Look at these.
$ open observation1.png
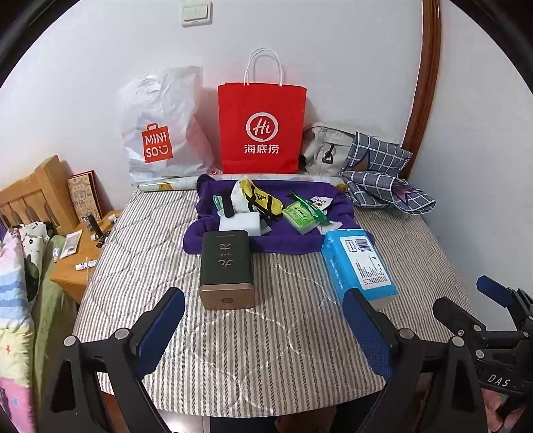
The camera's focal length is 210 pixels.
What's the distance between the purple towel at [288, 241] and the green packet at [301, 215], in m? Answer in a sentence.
That's roughly 0.078 m.
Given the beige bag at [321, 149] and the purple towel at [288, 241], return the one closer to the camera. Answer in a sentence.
The purple towel is closer.
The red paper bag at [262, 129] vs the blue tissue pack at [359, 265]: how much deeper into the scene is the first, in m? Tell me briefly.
Roughly 0.209 m.
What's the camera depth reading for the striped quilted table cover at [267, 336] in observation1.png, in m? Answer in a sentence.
The camera is 0.281 m from the striped quilted table cover at [267, 336] in observation1.png.
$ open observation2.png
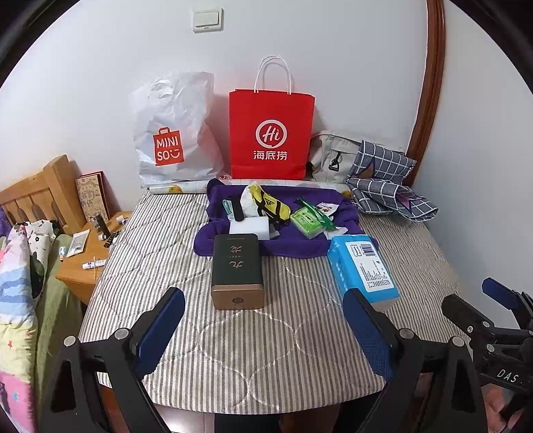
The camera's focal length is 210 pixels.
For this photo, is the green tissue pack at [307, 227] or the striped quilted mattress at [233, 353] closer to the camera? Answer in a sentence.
The striped quilted mattress is in front.
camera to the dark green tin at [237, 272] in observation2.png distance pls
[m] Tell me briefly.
Roughly 0.309 m from the viewpoint.
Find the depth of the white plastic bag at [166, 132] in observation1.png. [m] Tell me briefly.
About 0.450 m from the camera.
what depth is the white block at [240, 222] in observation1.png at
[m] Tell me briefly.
Approximately 0.405 m.
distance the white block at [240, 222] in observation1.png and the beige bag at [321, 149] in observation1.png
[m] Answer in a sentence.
It comes to 0.365 m.
